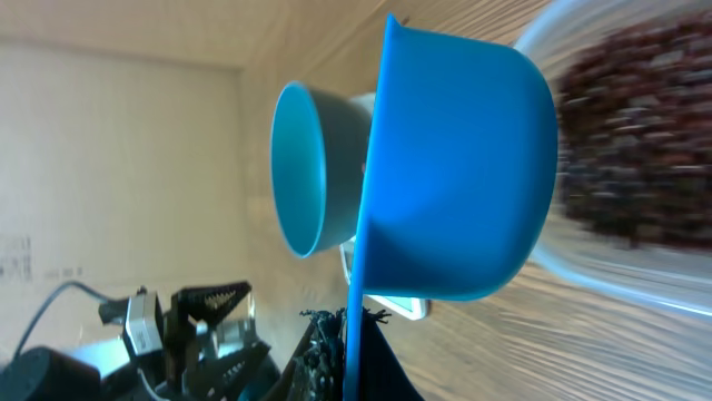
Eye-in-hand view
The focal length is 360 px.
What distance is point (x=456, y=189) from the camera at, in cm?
~9.3 centimetres.
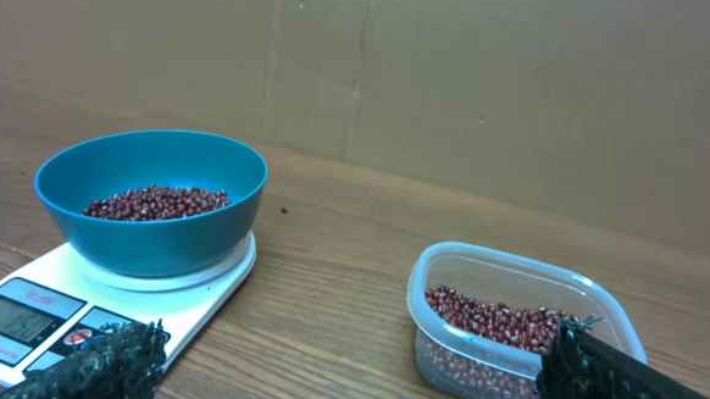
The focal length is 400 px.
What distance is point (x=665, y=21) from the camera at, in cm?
~46.2 centimetres.
